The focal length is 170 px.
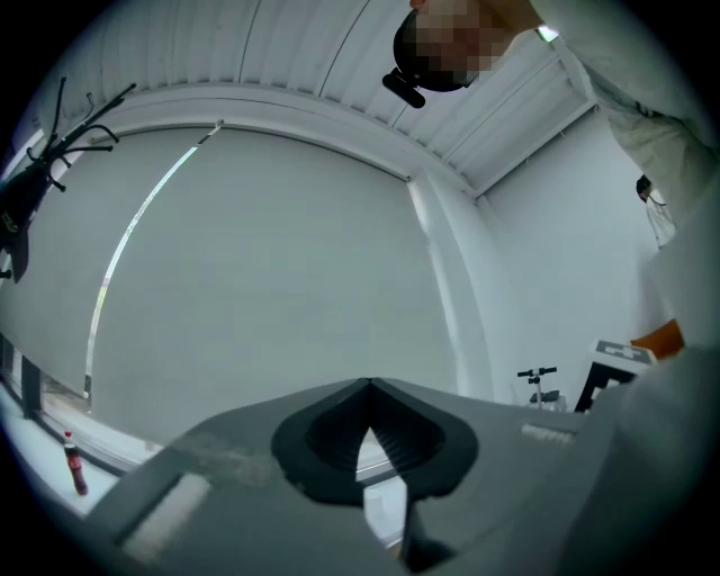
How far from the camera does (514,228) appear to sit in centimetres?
135.5

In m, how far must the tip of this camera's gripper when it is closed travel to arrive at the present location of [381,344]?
0.64

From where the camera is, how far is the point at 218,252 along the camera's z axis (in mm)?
545

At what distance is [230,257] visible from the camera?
56.3 cm

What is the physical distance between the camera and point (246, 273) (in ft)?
1.88

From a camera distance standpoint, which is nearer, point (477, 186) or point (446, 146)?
point (446, 146)

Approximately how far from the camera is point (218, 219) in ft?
1.91

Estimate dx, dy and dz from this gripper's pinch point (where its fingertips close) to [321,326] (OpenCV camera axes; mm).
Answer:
(-164, 83, 520)

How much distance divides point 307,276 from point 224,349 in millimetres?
412

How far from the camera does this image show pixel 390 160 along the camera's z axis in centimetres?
132.8

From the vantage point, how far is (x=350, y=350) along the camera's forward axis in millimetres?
644

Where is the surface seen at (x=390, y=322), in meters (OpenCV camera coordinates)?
(0.134, 0.146, 0.775)

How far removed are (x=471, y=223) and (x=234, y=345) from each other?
182.1 centimetres

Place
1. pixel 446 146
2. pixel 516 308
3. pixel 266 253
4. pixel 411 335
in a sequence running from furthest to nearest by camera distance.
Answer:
pixel 446 146 → pixel 516 308 → pixel 411 335 → pixel 266 253

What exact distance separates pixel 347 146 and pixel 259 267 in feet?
4.22

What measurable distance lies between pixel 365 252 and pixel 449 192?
117.9 centimetres

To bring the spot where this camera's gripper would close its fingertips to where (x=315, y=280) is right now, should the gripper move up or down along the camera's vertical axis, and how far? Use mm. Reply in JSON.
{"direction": "up", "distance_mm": 97}

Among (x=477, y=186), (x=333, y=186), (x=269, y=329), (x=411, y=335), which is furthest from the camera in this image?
(x=477, y=186)

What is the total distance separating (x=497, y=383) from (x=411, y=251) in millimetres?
918

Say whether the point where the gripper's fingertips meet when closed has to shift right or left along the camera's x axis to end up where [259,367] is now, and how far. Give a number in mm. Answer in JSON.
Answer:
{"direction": "left", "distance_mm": 348}

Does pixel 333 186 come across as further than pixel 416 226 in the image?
No

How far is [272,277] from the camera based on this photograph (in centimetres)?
61.6

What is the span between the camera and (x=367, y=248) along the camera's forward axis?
886 mm

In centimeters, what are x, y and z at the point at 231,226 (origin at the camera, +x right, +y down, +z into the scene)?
(-56.6, -27.9, 60.1)

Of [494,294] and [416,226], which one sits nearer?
[494,294]

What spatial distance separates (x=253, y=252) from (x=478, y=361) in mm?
1193

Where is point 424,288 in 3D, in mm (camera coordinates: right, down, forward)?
(371, -15, 970)
